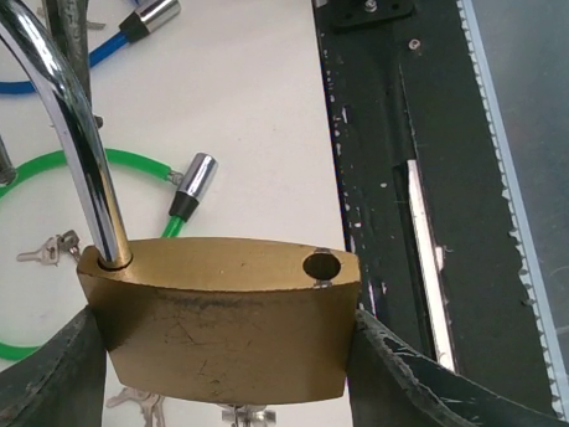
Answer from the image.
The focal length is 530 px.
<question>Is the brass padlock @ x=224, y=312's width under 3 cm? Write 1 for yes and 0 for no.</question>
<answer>0</answer>
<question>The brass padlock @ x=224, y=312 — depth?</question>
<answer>About 12.4 cm.</answer>
